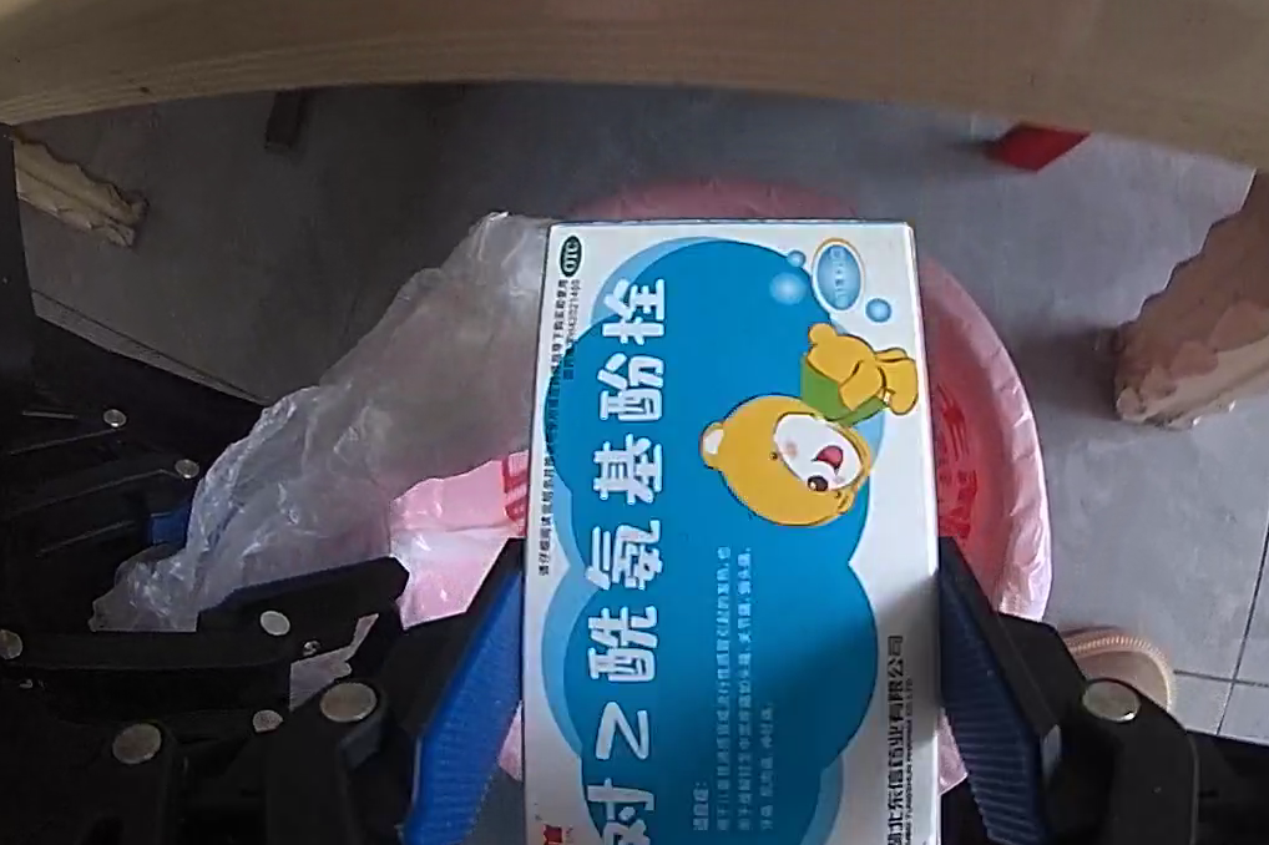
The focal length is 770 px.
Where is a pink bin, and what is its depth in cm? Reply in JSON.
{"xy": [986, 467], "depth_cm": 27.8}
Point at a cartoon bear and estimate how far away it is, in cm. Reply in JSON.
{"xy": [766, 463], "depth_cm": 11.2}
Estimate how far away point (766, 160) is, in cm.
60.6
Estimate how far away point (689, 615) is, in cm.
10.5
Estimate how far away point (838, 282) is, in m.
0.123
